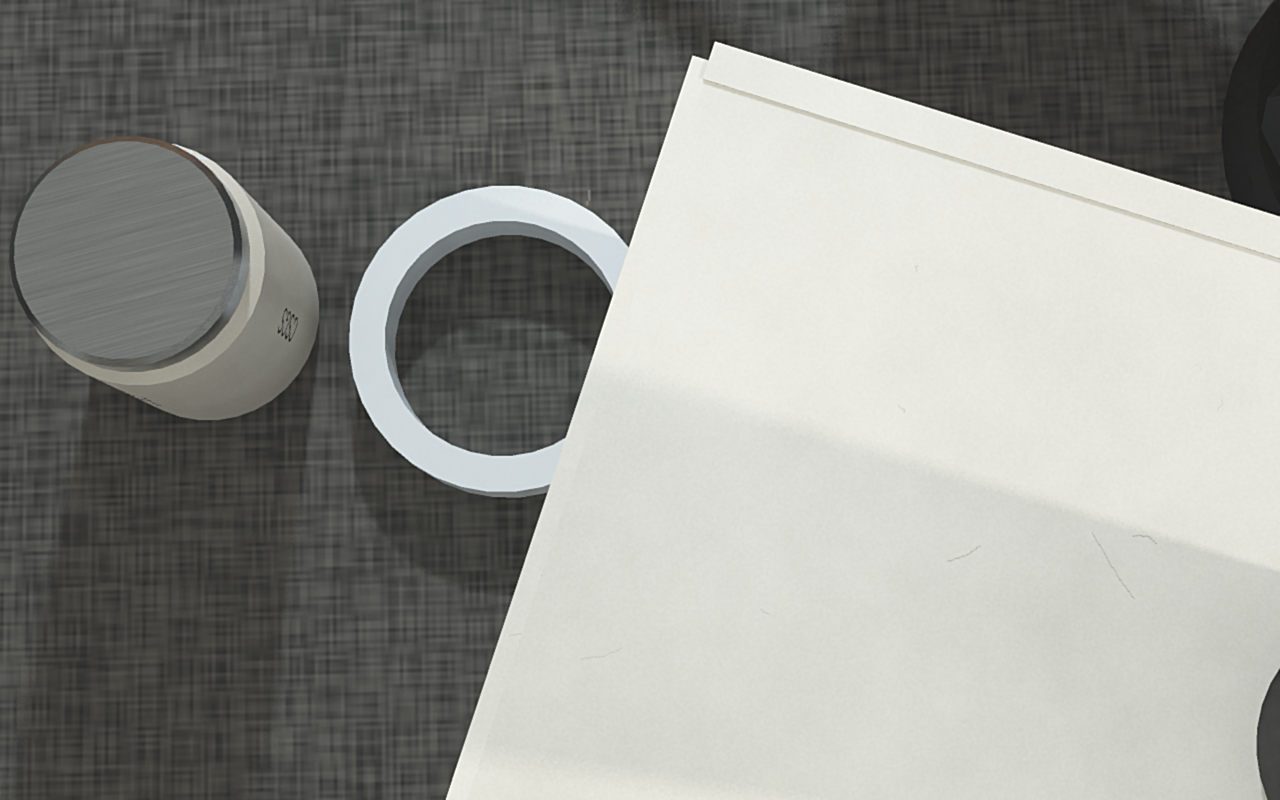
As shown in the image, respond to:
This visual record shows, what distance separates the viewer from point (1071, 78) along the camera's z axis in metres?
0.742

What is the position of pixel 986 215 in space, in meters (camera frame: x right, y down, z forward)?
(0.070, -0.037, 0.453)

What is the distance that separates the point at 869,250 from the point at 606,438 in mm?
66

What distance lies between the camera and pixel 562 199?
28.23 inches

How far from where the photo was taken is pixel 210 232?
2.045 ft

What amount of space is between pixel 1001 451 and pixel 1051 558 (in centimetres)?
2.3

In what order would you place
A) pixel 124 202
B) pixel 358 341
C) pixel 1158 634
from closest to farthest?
pixel 1158 634 → pixel 124 202 → pixel 358 341

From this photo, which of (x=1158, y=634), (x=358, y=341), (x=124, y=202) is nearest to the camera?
(x=1158, y=634)

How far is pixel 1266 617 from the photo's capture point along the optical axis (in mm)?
442

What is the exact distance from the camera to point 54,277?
62.3cm

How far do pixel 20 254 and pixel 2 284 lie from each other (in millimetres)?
125

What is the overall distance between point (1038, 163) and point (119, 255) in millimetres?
283

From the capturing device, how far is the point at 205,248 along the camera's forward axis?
62.3cm

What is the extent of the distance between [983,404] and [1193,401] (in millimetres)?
42

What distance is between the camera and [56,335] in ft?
2.038

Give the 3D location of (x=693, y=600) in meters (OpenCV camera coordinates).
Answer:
(0.011, 0.040, 0.446)

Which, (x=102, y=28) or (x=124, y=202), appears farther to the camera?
(x=102, y=28)

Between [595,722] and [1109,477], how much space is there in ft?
0.373

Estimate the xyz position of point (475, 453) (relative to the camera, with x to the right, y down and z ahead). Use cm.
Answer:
(-5.2, 1.7, 70.8)

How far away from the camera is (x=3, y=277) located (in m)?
0.744

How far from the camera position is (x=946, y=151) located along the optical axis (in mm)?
455

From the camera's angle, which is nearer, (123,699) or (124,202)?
(124,202)
